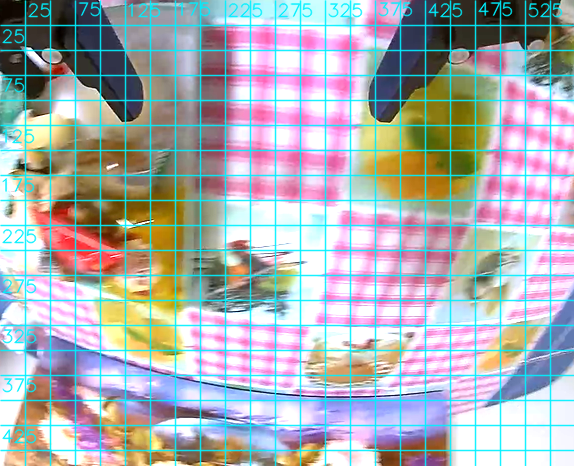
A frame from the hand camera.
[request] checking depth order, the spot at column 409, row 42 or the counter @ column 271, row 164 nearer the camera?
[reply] the spot at column 409, row 42
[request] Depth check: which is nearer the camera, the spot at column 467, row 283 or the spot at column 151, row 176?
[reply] the spot at column 151, row 176
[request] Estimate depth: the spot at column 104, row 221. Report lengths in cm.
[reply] approx. 18.3 cm
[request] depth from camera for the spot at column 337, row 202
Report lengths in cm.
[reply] approx. 21.9 cm
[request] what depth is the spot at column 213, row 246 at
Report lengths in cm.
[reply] approx. 24.1 cm
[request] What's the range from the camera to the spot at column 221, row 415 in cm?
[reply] approx. 31.9 cm
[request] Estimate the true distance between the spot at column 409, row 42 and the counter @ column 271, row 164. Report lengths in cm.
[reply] approx. 14.2 cm
